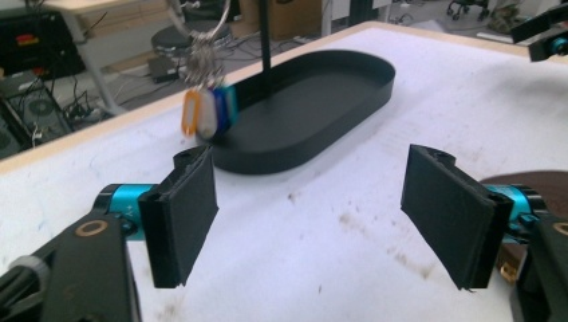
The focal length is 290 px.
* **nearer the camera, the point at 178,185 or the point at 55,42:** point at 178,185
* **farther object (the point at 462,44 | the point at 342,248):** point at 462,44
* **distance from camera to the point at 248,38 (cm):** 269.5
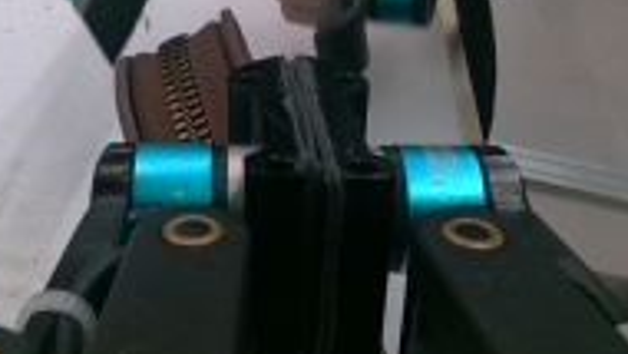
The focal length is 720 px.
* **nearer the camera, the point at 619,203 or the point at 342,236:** point at 342,236
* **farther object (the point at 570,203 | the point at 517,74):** point at 517,74
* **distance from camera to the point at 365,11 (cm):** 18.0
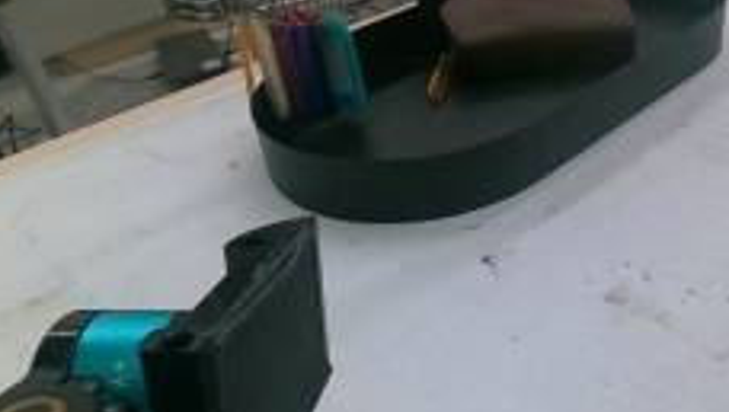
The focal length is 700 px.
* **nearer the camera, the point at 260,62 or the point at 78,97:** point at 260,62
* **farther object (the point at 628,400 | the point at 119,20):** point at 119,20
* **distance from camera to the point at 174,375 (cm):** 7.4
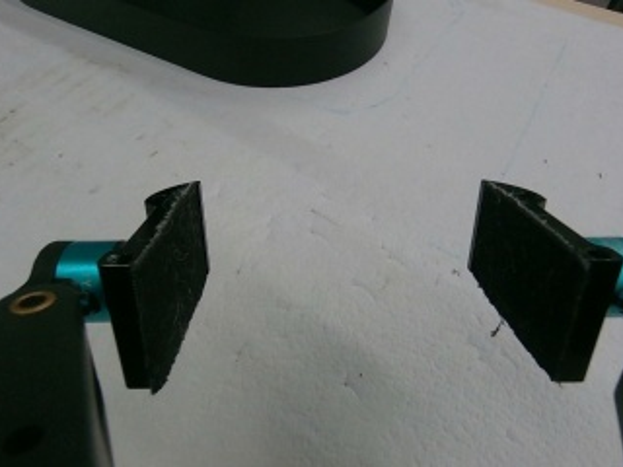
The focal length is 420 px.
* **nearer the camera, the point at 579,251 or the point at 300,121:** point at 579,251
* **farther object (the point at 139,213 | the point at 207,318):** point at 139,213
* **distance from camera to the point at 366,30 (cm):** 23.3
